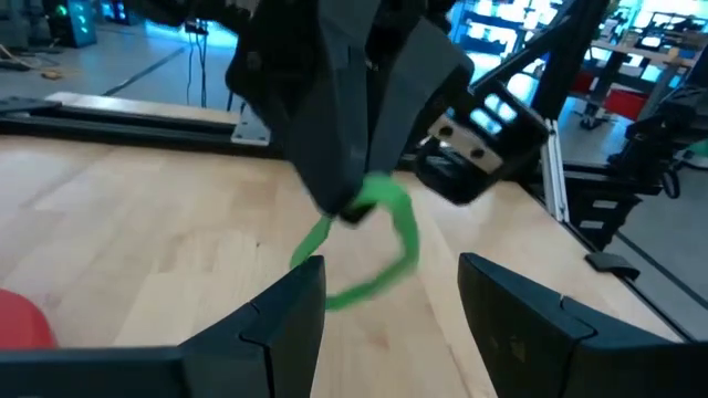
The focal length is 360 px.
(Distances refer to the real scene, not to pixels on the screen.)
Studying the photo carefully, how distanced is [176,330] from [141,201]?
0.577 feet

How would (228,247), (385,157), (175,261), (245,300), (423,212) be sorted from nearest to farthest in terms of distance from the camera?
(385,157) < (245,300) < (175,261) < (228,247) < (423,212)

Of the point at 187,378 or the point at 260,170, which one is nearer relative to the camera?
the point at 187,378

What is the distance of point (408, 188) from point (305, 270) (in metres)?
0.41

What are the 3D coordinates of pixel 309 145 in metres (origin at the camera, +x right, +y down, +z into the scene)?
(-0.013, -0.015, 0.096)

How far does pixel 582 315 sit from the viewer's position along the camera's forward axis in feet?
0.22

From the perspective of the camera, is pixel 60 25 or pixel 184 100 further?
pixel 60 25

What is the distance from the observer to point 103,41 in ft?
13.80

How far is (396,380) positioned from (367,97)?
0.668ft

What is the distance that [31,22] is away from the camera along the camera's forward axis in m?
3.60

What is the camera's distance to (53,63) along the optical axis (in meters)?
3.25

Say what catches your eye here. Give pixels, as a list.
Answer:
- green rubber band (376, 239)

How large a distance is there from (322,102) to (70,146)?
0.49m

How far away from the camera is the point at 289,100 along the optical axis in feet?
0.40

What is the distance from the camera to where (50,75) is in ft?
9.82

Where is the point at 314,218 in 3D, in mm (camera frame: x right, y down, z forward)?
(-46, 17, 391)

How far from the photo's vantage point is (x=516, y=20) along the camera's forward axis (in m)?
3.83

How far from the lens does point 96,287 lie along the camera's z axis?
10.46 inches
